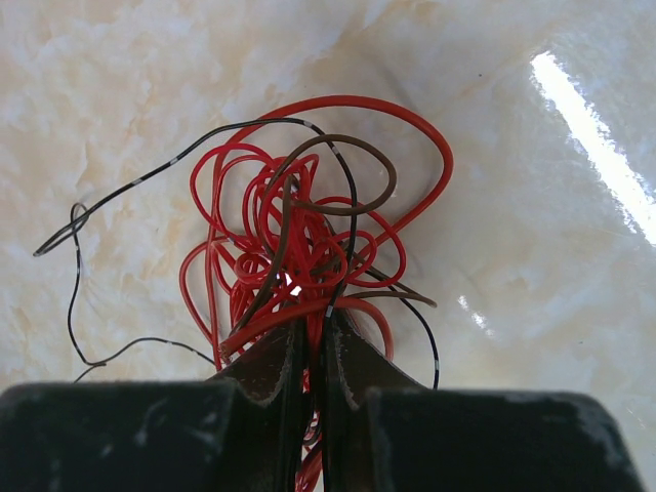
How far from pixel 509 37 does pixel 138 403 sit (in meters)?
0.145

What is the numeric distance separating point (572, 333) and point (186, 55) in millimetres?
192

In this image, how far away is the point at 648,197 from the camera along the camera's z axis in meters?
0.129

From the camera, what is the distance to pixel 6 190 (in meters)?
0.234

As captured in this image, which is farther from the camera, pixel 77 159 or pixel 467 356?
pixel 77 159

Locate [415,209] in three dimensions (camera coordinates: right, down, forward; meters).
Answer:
(0.034, -0.015, 0.154)

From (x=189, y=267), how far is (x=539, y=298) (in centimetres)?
16.2

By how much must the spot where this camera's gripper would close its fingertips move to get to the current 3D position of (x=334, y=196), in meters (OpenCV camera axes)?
(0.006, -0.042, 0.016)

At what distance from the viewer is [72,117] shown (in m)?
0.200

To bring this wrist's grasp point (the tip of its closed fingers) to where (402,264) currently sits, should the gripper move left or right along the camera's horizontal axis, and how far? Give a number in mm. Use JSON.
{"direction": "right", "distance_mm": 34}

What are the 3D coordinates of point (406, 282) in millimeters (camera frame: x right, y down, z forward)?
(33, 14, 168)

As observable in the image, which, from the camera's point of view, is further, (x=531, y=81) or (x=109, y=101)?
(x=109, y=101)

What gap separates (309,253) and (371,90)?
0.067 metres

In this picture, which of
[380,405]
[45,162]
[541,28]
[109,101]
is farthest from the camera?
[45,162]

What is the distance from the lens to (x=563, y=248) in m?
0.143

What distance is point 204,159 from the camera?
0.180 metres

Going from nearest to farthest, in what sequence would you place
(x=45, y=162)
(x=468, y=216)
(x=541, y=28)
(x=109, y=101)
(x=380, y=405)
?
(x=380, y=405) < (x=541, y=28) < (x=468, y=216) < (x=109, y=101) < (x=45, y=162)

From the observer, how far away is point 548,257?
0.146m

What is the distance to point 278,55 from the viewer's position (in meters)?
0.155

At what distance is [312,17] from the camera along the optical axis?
0.480 feet

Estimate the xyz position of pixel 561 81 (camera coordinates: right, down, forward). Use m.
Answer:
(0.075, -0.054, 0.127)

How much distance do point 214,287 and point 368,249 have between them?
0.090 meters

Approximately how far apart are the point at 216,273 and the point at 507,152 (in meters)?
0.138

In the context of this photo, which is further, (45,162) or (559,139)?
(45,162)

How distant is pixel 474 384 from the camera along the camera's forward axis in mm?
173

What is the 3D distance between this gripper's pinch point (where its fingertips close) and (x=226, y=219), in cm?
6.7

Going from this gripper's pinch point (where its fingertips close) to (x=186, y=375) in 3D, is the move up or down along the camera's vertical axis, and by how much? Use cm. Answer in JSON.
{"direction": "down", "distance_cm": 5.4}
